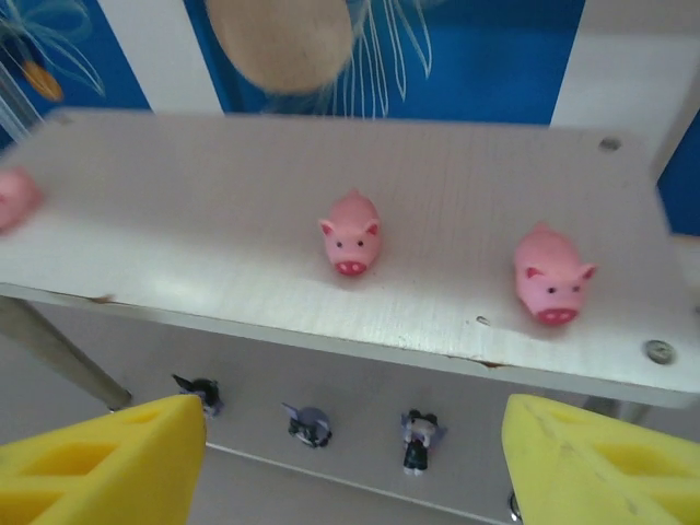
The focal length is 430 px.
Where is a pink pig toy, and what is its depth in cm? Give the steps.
Location: (20, 196)
Opposite edges: (21, 167), (21, 222)
Size in the image = 222 − 167 = 55 px
Actual size ≈ 4.1 cm
Distance from the camera = focal length × actual size / size in the image = 430 × 4.1 / 55 = 32.1 cm
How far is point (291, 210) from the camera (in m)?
0.281
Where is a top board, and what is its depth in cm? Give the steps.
Location: (178, 219)
Opposite edges: (29, 171), (680, 276)
Size in the image = √((680 − 29)² + (276 − 171)²) = 659 px
Actual size ≈ 45.6 cm
Distance from the camera = focal length × actual size / size in the image = 430 × 45.6 / 659 = 29.8 cm
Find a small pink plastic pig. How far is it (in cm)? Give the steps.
Location: (552, 276)
Opposite edges: (519, 245), (581, 307)
Size in the image = √((581 − 519)² + (307 − 245)²) = 88 px
Actual size ≈ 4.1 cm
Distance from the camera = focal length × actual size / size in the image = 430 × 4.1 / 88 = 20.0 cm
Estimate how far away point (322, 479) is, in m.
0.498
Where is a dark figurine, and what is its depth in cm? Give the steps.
Location: (423, 434)
Opposite edges: (423, 415), (426, 470)
Size in the image = √((426 − 423)² + (470 − 415)²) = 55 px
Actual size ≈ 5.2 cm
Distance from the camera = focal length × actual size / size in the image = 430 × 5.2 / 55 = 40.7 cm
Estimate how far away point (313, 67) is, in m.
0.496
